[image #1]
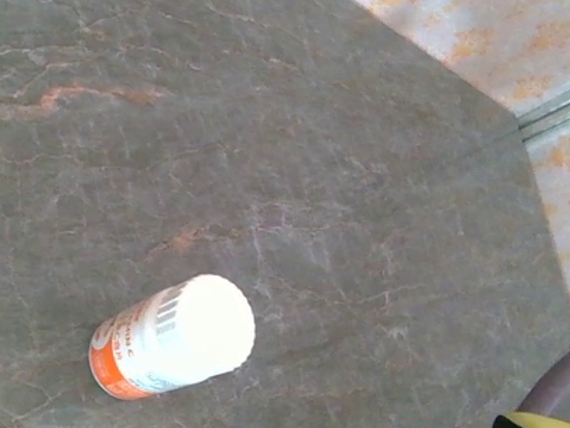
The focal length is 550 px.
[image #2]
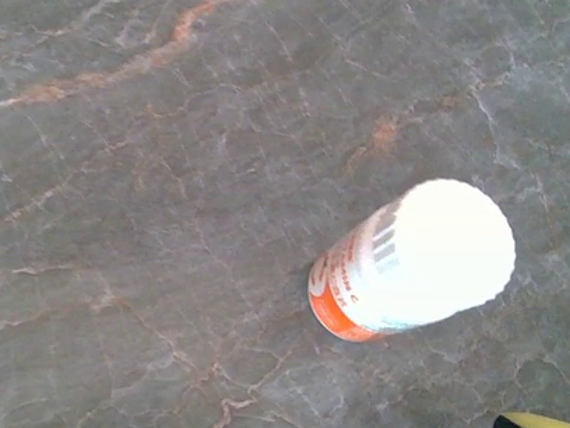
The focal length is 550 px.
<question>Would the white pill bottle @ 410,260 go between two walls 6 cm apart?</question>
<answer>Yes.</answer>
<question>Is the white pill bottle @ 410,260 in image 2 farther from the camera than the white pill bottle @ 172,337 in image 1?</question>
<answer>No.</answer>
